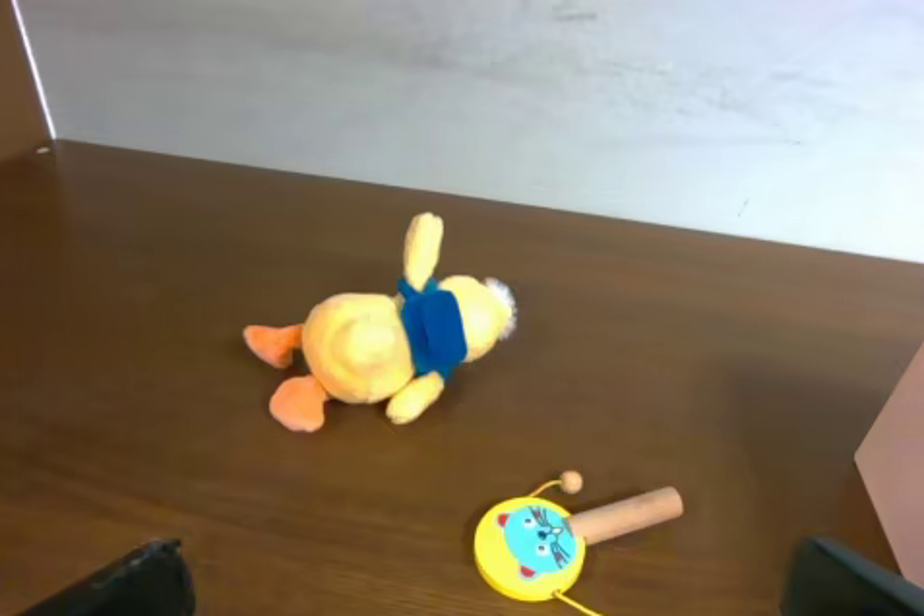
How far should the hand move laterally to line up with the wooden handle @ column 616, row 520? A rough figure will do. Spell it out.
fifty-nine millimetres to the right

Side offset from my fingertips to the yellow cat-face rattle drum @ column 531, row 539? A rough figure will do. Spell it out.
eighteen millimetres to the right

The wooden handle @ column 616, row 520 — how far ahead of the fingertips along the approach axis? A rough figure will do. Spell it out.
one hundred sixty millimetres

